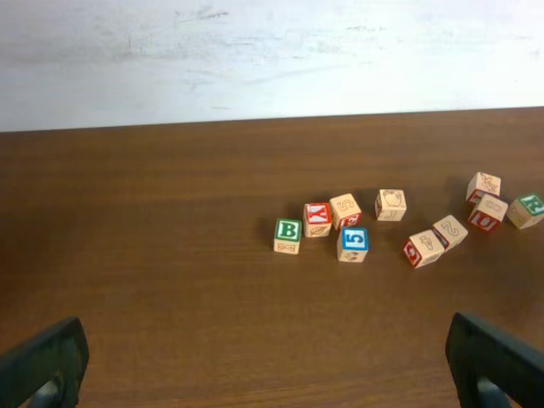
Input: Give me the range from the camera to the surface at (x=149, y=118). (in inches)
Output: About 22.5 in from the camera.
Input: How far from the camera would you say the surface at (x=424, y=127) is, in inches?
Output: Looks like 22.8 in.
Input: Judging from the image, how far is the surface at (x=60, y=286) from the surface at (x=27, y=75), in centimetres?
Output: Around 29.4 cm, point to point.
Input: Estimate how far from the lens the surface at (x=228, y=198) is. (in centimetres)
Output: Its depth is about 49.9 cm.
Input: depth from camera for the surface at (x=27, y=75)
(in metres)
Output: It's about 0.496 m away.
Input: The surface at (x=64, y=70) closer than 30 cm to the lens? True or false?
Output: False
